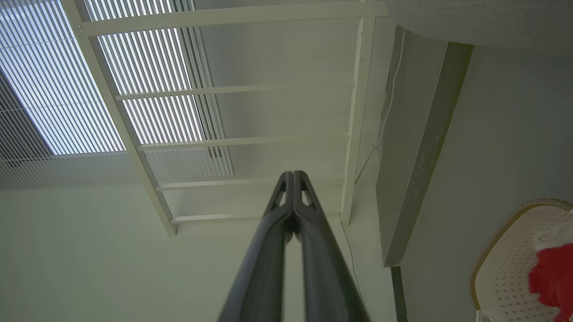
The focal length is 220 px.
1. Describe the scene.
The view is turned sideways and shows a room with pale walls, a white ladder-like frame and a window with blinds. A basket holding red and white cloth sits at the lower right. Dark gripper fingers reach in from the bottom edge.
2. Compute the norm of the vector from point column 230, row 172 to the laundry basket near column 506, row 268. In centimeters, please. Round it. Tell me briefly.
Roughly 98 cm.
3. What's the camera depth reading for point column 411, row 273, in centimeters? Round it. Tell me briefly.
89 cm or so.
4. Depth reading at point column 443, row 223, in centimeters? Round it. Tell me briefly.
Roughly 67 cm.
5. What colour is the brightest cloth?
Red
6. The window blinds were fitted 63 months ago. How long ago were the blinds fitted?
63 months ago
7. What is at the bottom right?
A basket with cloth in it
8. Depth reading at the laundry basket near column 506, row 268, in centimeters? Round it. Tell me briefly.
38 cm.
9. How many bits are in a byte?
Eight
